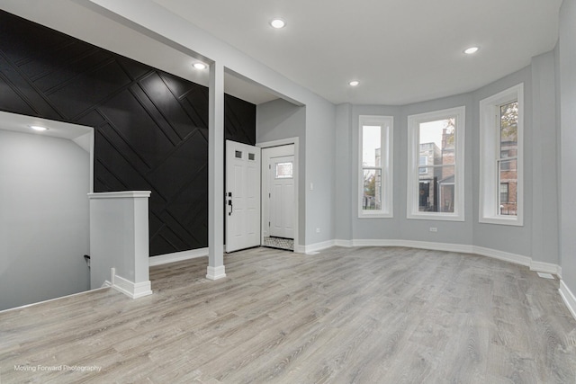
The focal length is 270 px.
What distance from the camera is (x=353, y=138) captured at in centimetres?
584

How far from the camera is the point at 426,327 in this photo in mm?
2203

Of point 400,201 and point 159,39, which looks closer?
point 159,39

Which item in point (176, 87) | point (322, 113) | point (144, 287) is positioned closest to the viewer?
point (144, 287)

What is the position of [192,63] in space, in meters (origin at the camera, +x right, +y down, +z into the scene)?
(-1.44, -1.94, 4.12)

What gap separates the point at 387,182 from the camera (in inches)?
232

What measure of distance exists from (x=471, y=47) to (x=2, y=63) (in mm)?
5610

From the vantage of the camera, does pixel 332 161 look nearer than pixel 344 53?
No

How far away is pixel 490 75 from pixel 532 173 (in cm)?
171

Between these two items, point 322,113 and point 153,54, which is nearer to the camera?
point 153,54

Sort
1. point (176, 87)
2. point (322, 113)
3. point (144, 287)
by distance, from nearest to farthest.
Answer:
point (144, 287)
point (176, 87)
point (322, 113)

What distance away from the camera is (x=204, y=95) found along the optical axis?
499cm

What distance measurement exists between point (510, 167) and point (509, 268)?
5.58ft

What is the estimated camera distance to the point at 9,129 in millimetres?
3973

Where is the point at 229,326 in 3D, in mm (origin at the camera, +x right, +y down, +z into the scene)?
(-476, 1090, 2211)

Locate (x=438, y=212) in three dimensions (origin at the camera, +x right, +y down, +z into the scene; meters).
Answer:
(3.04, 0.42, 5.52)

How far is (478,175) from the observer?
4973 millimetres

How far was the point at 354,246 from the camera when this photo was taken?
5660 millimetres

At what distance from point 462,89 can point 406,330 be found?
15.5 ft

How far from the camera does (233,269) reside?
394 centimetres

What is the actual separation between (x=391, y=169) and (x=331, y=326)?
440 centimetres

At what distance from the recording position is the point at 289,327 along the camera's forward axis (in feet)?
7.20

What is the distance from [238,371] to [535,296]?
3195 millimetres
